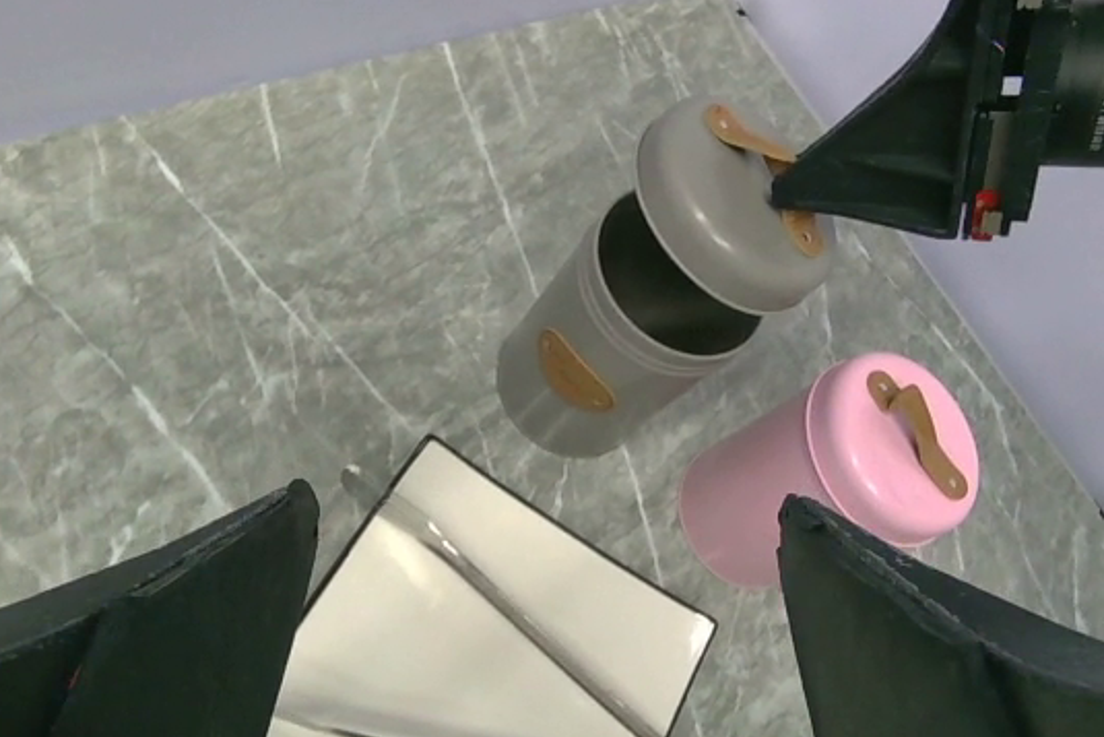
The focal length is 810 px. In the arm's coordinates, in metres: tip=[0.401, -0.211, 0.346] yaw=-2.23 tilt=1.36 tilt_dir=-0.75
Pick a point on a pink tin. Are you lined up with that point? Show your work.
Pink tin: at (875, 440)
Spot straight below the gripper: (325, 696)
Gap right in the image: about 0.241 m
Gap up in the image: about 0.125 m
Image right, in the arm's axes = (cos(yaw), sin(yaw)) = (cos(-2.23), sin(-2.23)) = (-0.612, -0.790)
Image up, in the arm's axes = (-sin(yaw), cos(yaw)) = (0.790, -0.612)
Move = gap right * image right + gap up * image up = 0.241 * (-0.612, -0.790) + 0.125 * (0.790, -0.612) = (-0.049, -0.267) m
Target = tip + move = (0.401, -0.211) + (-0.049, -0.267) = (0.352, -0.478) m
Length of the move = sqrt((-0.049)^2 + (-0.267)^2) = 0.271 m
Lined up (within 0.02 m)? 0.271 >= 0.02, so no
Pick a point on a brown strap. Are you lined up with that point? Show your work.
Brown strap: at (898, 399)
Spot straight below the gripper: (325, 696)
Gap right in the image: about 0.250 m
Gap up in the image: about 0.144 m
Image right, in the arm's axes = (cos(yaw), sin(yaw)) = (cos(-2.23), sin(-2.23)) = (-0.612, -0.790)
Image up, in the arm's axes = (-sin(yaw), cos(yaw)) = (0.790, -0.612)
Move = gap right * image right + gap up * image up = 0.250 * (-0.612, -0.790) + 0.144 * (0.790, -0.612) = (-0.039, -0.286) m
Target = tip + move = (0.401, -0.211) + (-0.039, -0.286) = (0.362, -0.497) m
Length of the move = sqrt((-0.039)^2 + (-0.286)^2) = 0.289 m
Lined up (within 0.02 m)? 0.289 >= 0.02, so no
